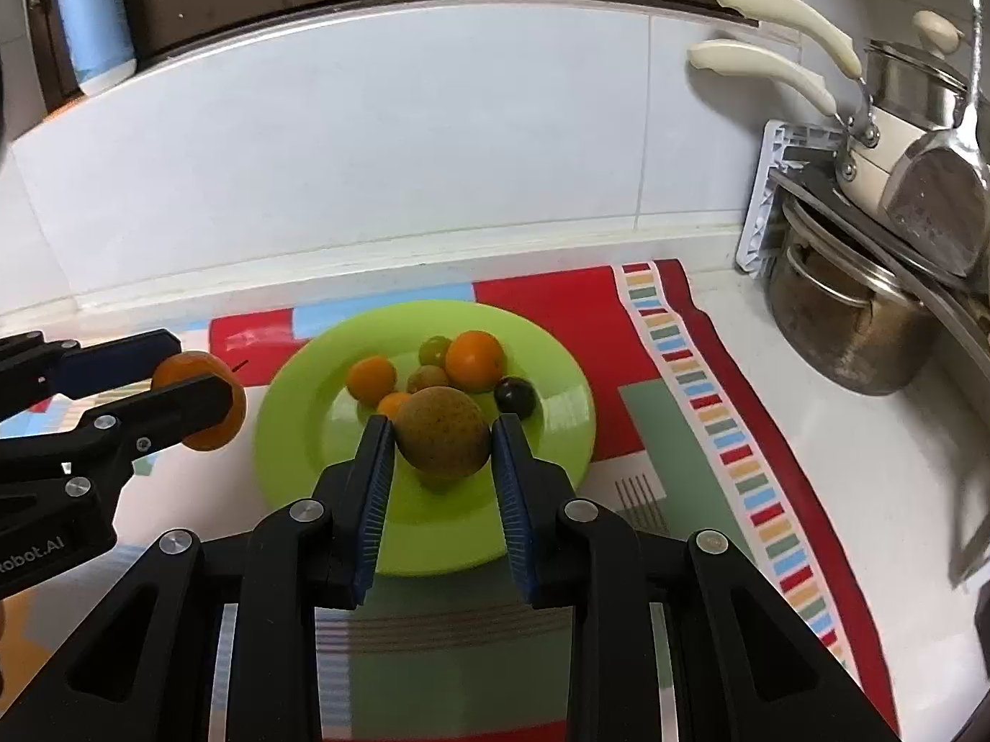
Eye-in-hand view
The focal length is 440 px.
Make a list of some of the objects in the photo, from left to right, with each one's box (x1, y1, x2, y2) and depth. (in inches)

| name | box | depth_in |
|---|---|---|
| green plate | [254, 301, 595, 576] | 11.1 |
| dark purple fruit | [493, 376, 537, 420] | 10.5 |

